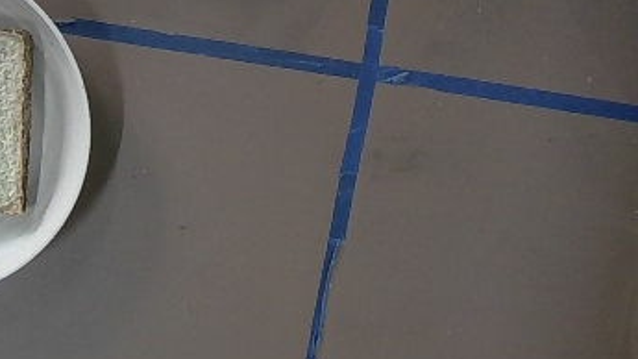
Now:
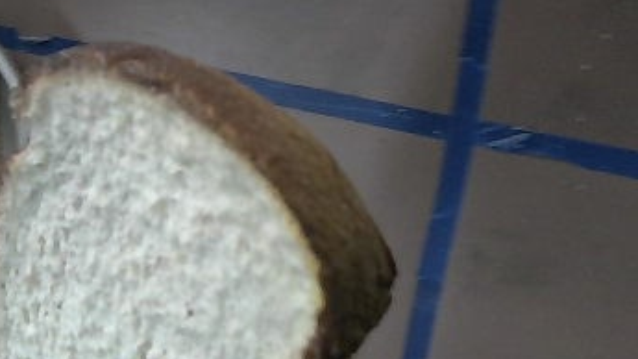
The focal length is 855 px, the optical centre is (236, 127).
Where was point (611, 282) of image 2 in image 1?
[461, 163]
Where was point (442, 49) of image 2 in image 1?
[358, 20]
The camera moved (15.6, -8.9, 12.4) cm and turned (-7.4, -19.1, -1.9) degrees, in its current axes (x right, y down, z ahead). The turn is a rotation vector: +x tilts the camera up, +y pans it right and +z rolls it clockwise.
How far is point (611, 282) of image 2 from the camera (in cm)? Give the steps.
In image 1: (461, 163)
Lens distortion: small
Without the rotation = (461, 163) rotated by (7.4, 19.1, 1.9) degrees = (811, 62)
Disparity in y = 62 - 282 = -220 px
Pixels from centre = 62 - 127 = -65 px
Depth = (focal length × move down - pixels from centre × move ahead) / disparity = (855 × (-8.9) - (-65) × 12.4) / (-220) = (-7609.5 - (-806)) / (-220) = -6803.5 / (-220) = 30.9 cm
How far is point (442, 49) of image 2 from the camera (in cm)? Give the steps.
In image 1: (358, 20)
Lens distortion: small
Without the rotation = (358, 20) rotated by (7.4, 19.1, 1.9) degrees = (690, -105)
Disparity in x = 690 - 442 = 248 px
Pixels from centre = 690 - 236 = 454 px
Depth = (focal length × move right - pixels from centre × move ahead) / disparity = (855 × 15.6 - 454 × 12.4) / 248 = (13338 - 5629.6) / 248 = 7708.4 / 248 = 31.1 cm
